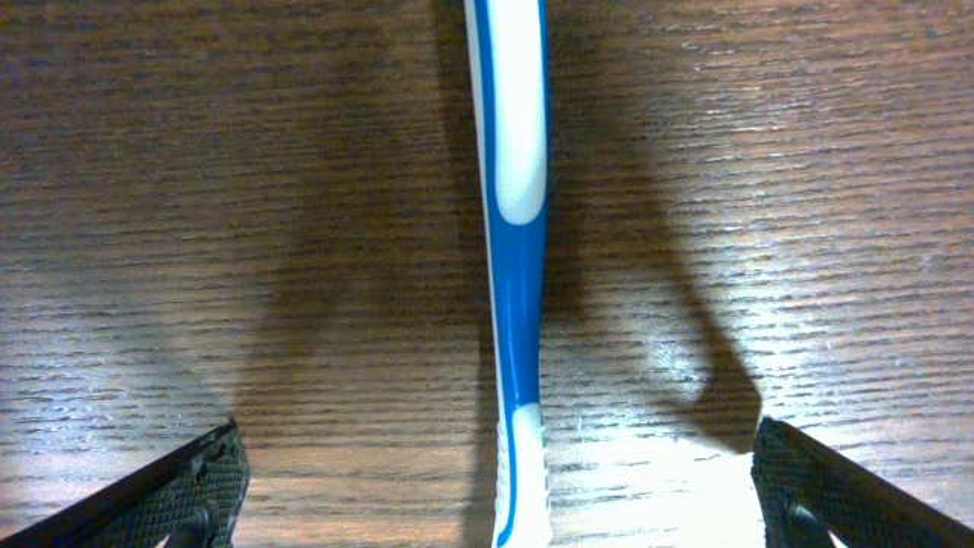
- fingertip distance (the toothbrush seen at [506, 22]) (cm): 7.4
